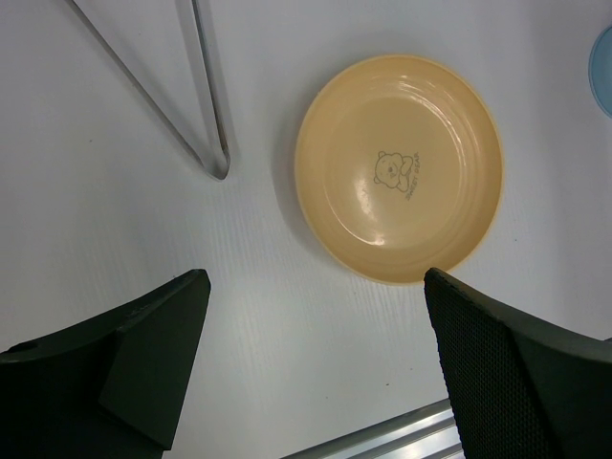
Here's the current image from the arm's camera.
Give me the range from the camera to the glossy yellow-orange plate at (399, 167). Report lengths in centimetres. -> 34.4 centimeters.
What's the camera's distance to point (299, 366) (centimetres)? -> 33.3 centimeters.
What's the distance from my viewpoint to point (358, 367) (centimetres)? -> 34.6 centimeters.
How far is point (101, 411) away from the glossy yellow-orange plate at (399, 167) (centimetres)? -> 30.9 centimeters.
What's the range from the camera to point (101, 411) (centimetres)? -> 7.8 centimeters.
